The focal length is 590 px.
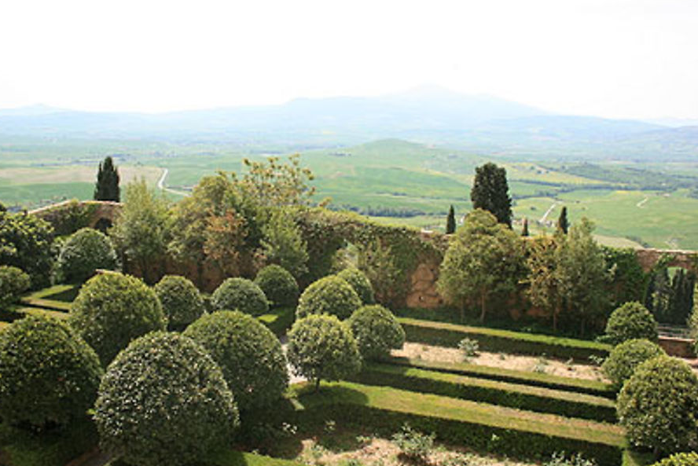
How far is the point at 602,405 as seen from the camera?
488 inches

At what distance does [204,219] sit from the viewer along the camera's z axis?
2034 centimetres

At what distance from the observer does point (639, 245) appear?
237 feet

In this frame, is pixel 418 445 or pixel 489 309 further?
pixel 489 309

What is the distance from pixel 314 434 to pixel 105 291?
200 inches

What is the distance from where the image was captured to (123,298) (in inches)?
467

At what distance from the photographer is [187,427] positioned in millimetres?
8694

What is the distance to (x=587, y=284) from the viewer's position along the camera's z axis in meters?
17.6

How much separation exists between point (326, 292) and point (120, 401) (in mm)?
7207

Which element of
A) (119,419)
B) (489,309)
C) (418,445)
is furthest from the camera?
(489,309)

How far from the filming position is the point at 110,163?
82.8 ft

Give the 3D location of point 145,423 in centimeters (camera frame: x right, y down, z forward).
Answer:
(-298, 278, 851)

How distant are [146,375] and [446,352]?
9.74m

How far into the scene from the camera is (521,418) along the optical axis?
11751 millimetres

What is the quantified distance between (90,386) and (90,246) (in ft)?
34.4

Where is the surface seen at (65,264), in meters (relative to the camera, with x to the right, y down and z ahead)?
(-9.20, 1.02, 18.91)

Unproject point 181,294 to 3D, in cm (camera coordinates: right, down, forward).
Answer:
(-430, 157, 1498)

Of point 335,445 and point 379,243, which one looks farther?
point 379,243

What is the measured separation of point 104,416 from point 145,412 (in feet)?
2.35

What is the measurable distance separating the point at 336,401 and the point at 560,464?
430 cm

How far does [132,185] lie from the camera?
2043cm

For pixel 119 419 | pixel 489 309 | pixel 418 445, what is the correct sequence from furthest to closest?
pixel 489 309 → pixel 418 445 → pixel 119 419
